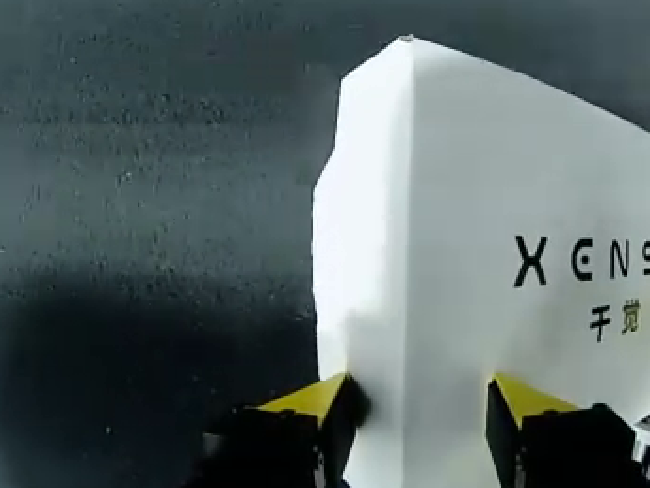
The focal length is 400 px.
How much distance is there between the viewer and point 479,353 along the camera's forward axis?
9.8 centimetres

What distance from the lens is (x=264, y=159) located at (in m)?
0.126

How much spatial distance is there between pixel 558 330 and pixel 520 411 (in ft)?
0.144

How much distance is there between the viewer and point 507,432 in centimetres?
7.9

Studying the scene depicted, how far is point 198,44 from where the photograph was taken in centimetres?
11.6

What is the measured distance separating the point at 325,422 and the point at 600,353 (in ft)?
0.347

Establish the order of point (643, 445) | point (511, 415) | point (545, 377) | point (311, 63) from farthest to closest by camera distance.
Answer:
point (643, 445)
point (311, 63)
point (545, 377)
point (511, 415)

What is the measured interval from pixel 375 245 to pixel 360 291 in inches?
0.53

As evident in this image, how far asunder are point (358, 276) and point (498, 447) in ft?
0.191

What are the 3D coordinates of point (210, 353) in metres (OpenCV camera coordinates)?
(-0.039, 0.035, 0.125)

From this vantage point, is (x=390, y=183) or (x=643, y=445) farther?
(x=643, y=445)

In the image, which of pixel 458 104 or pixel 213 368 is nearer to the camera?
pixel 458 104

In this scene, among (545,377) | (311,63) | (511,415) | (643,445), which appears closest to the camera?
(511,415)

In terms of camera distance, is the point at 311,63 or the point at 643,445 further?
the point at 643,445

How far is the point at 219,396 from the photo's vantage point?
12.6cm

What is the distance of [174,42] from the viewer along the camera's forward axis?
0.113 m

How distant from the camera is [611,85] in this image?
0.577 feet

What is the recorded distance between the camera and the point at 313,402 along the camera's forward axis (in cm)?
9.2

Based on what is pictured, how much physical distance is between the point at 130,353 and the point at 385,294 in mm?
86

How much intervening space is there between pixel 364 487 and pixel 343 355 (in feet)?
0.140

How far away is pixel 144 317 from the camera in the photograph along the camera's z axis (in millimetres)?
118

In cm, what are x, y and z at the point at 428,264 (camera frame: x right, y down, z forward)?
(2.5, 0.5, 9.3)

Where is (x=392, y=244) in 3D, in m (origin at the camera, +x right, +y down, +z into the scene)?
(0.016, 0.000, 0.092)
